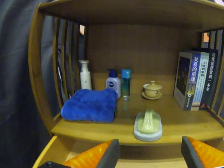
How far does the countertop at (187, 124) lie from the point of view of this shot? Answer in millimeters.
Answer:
338
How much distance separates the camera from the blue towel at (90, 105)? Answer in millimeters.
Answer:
404
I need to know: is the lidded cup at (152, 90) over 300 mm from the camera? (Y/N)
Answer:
Y
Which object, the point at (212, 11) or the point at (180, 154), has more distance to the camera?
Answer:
point at (180, 154)
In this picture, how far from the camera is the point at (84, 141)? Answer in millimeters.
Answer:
444
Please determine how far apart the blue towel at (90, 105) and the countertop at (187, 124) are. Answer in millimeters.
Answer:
320
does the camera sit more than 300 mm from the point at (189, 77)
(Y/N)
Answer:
Y
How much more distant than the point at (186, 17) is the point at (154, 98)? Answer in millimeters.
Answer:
227
